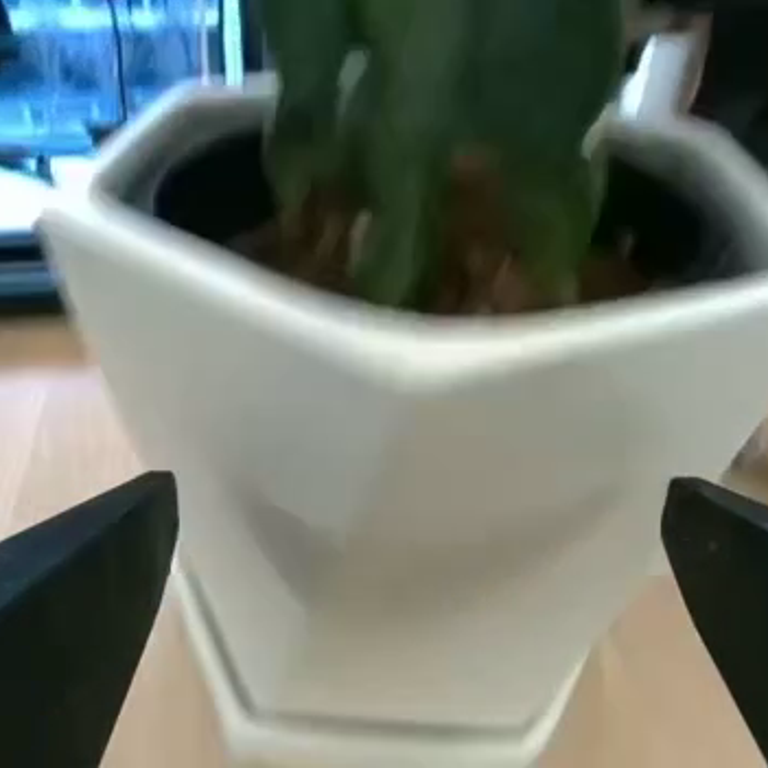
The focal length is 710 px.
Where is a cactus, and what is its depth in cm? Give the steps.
Location: (429, 143)
Endpoints: (268, 143), (594, 143)
Size in the image = 594 − 268 = 326 px
Real size ≈ 5.6 cm
Depth = focal length × real size / size in the image = 710 × 5.6 / 326 = 12.2 cm
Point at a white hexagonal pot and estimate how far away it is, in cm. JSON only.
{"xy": [425, 460], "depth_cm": 9.3}
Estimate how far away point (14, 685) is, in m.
0.07
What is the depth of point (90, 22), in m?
2.79
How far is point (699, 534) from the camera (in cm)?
9.6
